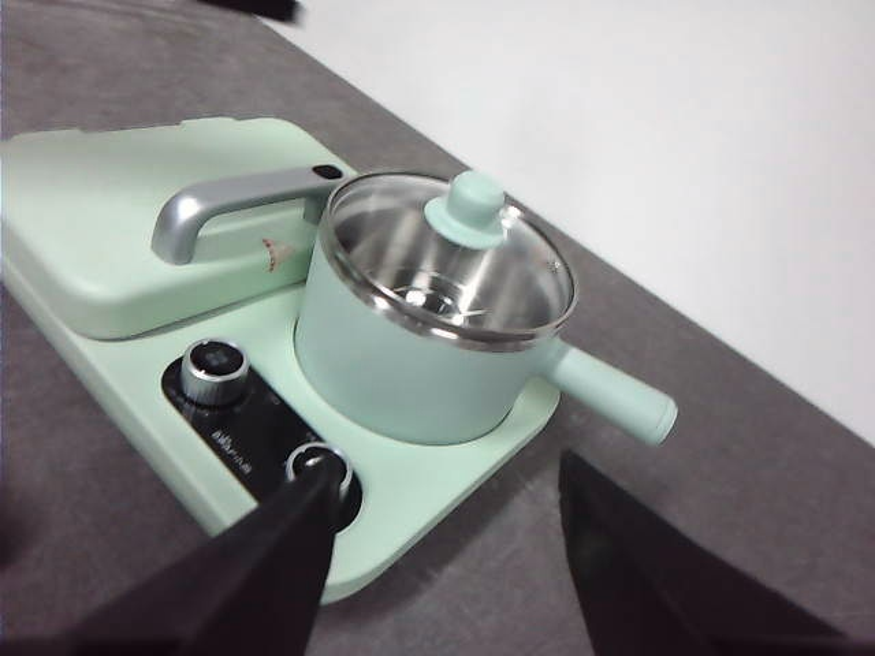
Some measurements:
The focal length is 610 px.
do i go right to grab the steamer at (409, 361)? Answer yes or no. no
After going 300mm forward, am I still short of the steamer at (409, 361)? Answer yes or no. no
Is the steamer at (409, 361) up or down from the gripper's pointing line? down
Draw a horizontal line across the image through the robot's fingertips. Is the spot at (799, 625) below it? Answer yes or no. yes
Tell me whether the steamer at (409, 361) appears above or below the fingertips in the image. above
